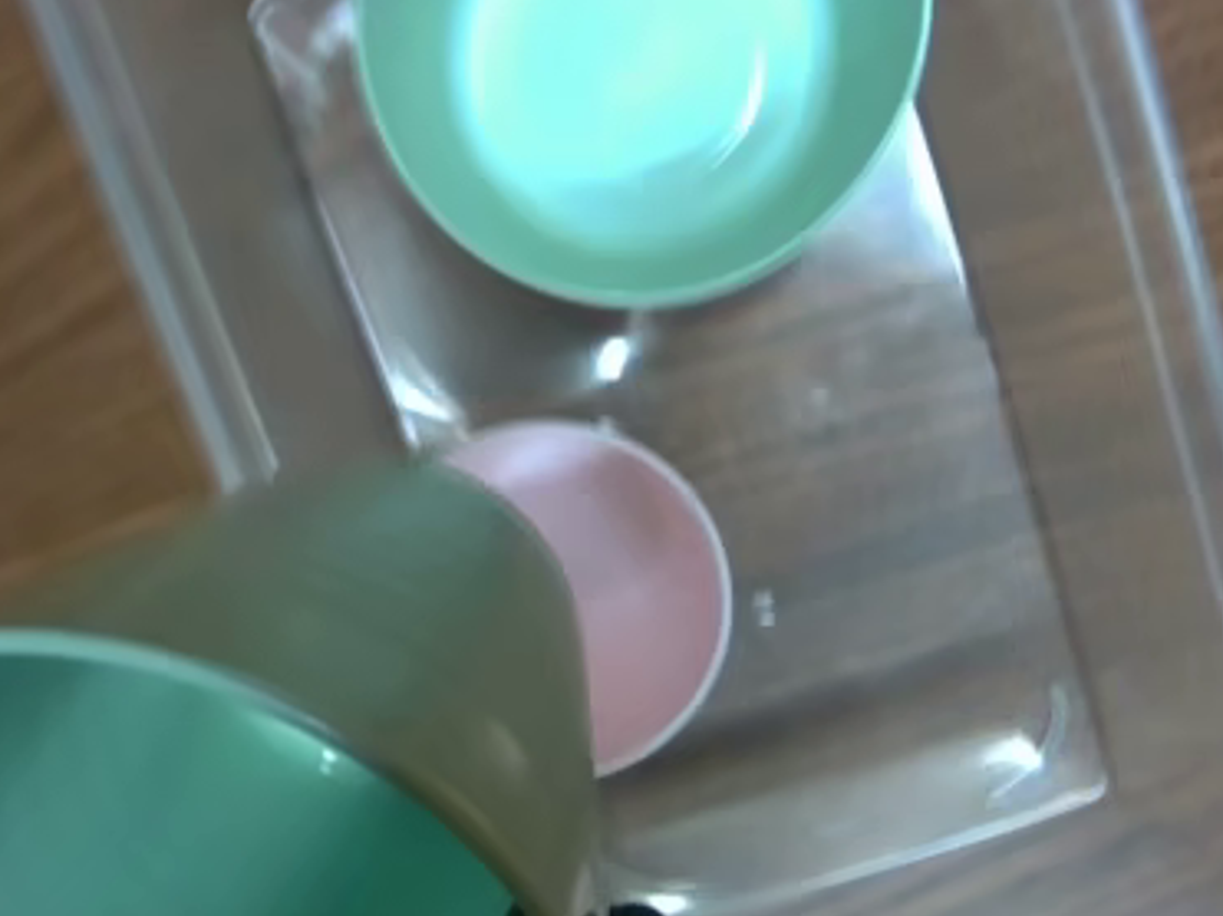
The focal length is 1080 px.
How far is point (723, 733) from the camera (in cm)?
31.6
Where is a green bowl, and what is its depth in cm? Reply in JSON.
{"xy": [637, 113], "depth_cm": 26.6}
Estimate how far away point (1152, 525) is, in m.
0.296
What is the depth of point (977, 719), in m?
0.310
